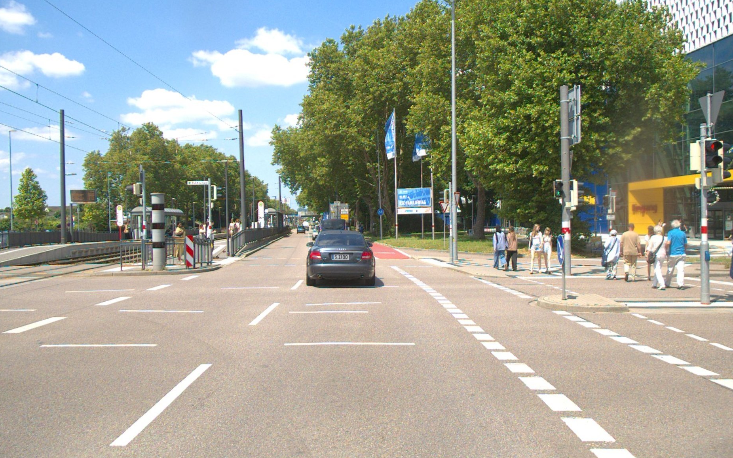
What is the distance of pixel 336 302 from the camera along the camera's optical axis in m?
13.0

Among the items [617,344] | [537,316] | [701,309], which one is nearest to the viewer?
[617,344]

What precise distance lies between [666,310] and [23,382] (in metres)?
10.6

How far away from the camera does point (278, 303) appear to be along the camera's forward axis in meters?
12.8

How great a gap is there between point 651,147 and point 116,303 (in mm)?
35183

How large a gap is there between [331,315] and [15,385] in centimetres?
565

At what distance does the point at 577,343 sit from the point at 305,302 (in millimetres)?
6163

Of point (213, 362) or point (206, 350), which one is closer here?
point (213, 362)

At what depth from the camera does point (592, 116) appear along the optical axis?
36008mm

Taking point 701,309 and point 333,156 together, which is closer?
point 701,309

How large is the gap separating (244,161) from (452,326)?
35.3 metres

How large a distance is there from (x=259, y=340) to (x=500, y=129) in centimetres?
3261

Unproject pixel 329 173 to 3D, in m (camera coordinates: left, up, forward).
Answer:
(3.82, 5.43, 65.31)

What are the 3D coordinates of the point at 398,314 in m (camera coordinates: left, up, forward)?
(-0.56, -1.43, 11.14)

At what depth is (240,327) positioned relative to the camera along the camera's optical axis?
9.77 metres

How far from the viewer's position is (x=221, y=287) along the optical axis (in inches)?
634

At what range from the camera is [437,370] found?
6.77 meters

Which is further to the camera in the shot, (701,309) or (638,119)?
(638,119)

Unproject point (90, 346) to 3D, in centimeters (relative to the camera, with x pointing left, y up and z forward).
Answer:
(348, -141, 809)

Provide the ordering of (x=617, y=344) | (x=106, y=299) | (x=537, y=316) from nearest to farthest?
(x=617, y=344) → (x=537, y=316) → (x=106, y=299)

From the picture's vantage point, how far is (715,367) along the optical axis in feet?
22.9

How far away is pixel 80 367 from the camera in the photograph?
269 inches

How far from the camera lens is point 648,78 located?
36.5 meters
